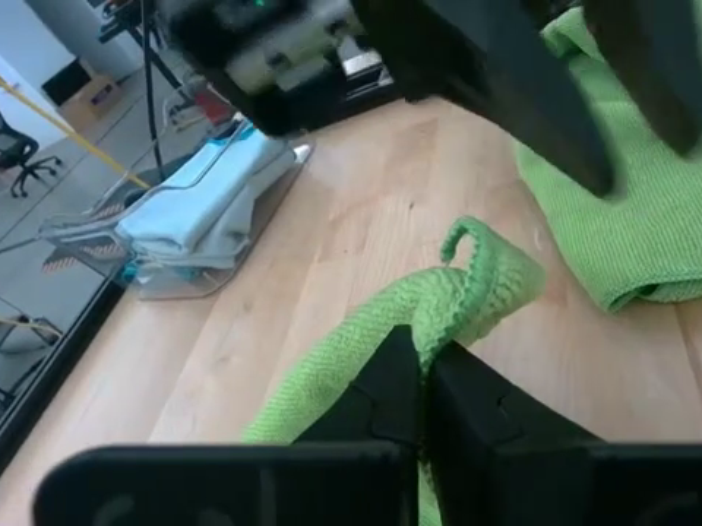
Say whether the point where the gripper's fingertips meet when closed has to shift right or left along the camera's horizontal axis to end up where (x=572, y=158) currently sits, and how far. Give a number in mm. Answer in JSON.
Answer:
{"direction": "right", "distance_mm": 27}

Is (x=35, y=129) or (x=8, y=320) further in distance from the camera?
(x=35, y=129)

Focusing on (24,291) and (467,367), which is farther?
(24,291)

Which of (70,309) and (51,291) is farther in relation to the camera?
(51,291)

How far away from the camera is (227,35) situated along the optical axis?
0.476 ft

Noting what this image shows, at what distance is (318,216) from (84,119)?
6.047 meters

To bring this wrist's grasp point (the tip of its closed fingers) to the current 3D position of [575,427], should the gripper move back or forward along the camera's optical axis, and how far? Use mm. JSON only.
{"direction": "back", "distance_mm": 49}

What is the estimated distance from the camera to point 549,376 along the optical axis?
22.1 cm

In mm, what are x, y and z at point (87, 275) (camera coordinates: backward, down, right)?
(-2944, 76, -1602)

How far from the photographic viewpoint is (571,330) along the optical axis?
0.758 feet

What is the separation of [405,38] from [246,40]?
5.0 cm

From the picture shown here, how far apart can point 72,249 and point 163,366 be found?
0.493ft

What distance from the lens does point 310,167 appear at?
50.5 cm

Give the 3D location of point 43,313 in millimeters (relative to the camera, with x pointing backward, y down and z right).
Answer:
(-2844, 297, -1803)

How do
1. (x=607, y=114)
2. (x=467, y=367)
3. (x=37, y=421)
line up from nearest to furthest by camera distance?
(x=467, y=367) < (x=607, y=114) < (x=37, y=421)

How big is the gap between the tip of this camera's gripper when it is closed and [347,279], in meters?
0.239

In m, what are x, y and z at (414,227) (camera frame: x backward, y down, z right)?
(-0.350, -0.027, 0.048)

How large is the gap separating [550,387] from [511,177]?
16.8 cm

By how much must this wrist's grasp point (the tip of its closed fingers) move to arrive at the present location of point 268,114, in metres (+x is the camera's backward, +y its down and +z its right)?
(-0.061, -0.073, -0.045)

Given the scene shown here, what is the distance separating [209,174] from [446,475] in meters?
0.426

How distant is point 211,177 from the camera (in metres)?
0.452

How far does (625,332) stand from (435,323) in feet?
0.542

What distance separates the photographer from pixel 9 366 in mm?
2465

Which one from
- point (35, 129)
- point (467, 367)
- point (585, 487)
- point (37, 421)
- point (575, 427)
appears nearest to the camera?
point (585, 487)

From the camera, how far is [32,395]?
0.429 m

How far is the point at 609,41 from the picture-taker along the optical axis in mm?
95

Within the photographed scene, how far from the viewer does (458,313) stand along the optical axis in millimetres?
98
